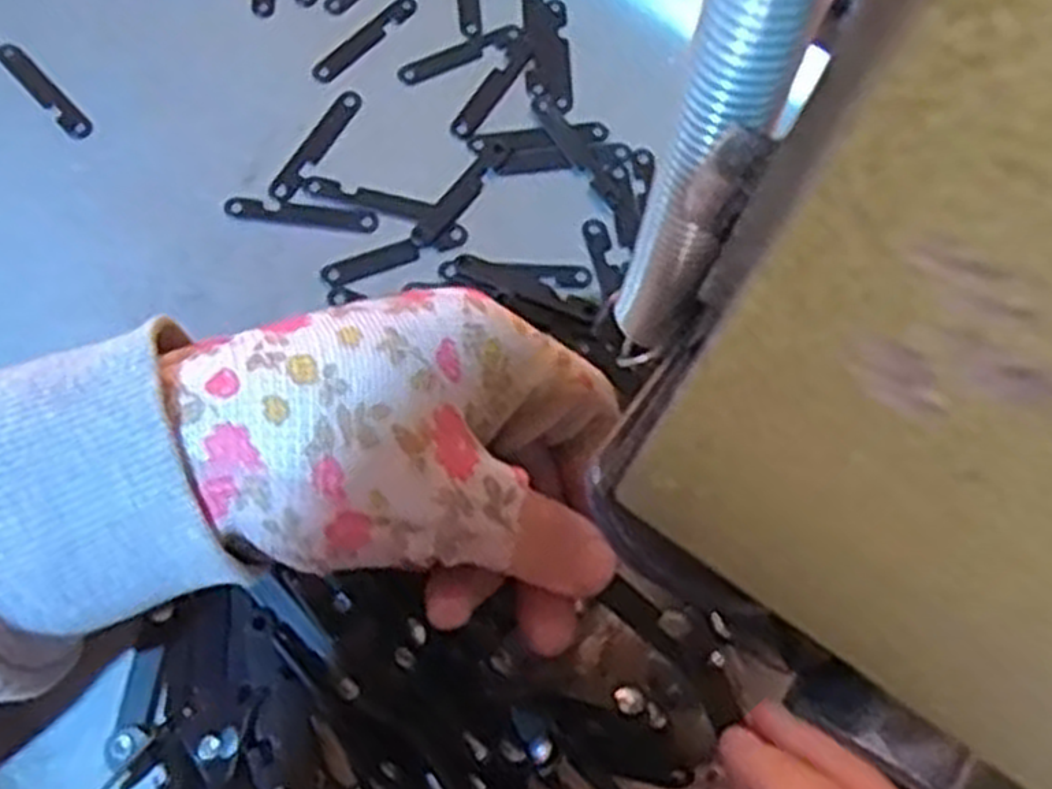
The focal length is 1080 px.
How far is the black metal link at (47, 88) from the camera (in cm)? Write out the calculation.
Opposite edges: (0, 45), (87, 137)
Physical size ≈ 4.6 cm
Size in the image = √((87 − 0)² + (137 − 45)²) = 127 px
Depth = focal length × physical size / size in the image = 1080 × 4.6 / 127 = 39.1 cm
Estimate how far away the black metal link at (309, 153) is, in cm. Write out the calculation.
Opposite edges: (356, 93), (274, 199)
Physical size ≈ 4.8 cm
Size in the image = √((356 − 274)² + (199 − 93)²) = 134 px
Depth = focal length × physical size / size in the image = 1080 × 4.8 / 134 = 38.7 cm
